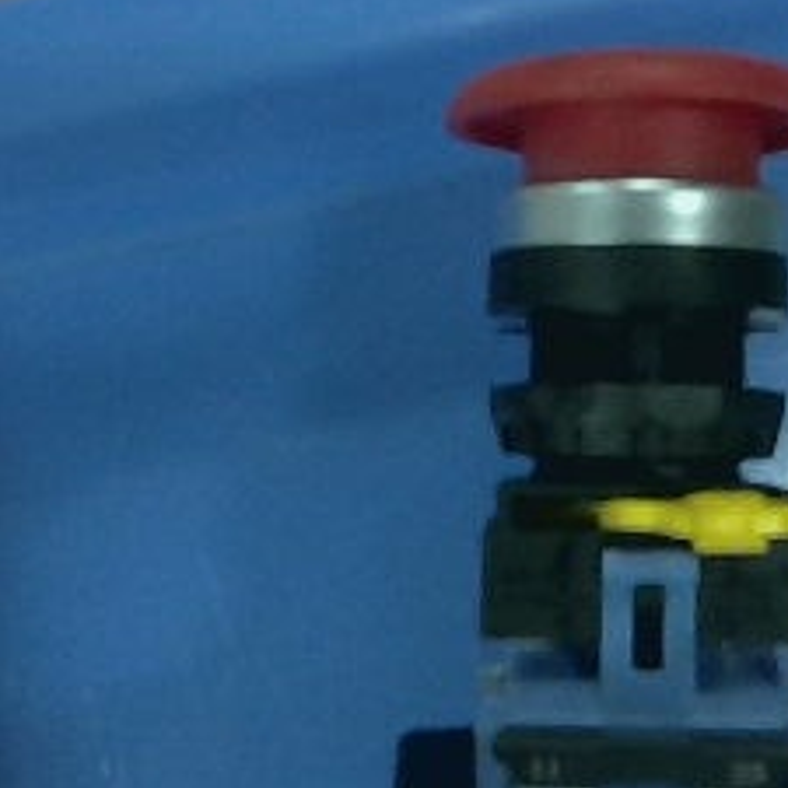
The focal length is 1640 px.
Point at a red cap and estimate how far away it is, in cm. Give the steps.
Location: (702, 117)
Endpoints: (644, 50), (644, 176)
Size in the image = 176 - 50 = 126 px
True size ≈ 1.1 cm
Depth = focal length × true size / size in the image = 1640 × 1.1 / 126 = 14.3 cm
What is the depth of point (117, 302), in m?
0.201
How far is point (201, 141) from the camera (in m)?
0.183
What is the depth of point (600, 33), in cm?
17.7
